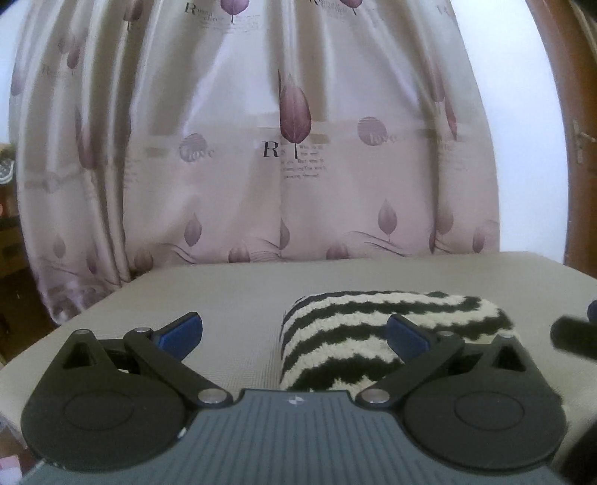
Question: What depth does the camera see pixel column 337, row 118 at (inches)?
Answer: 24.9 in.

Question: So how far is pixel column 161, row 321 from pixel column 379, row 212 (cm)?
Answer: 56.8 cm.

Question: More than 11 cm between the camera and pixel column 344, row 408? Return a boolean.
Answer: False

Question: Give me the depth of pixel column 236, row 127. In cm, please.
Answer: 66.8 cm.

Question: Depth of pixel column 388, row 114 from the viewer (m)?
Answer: 0.635 m.

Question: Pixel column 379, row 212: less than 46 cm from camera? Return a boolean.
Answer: False

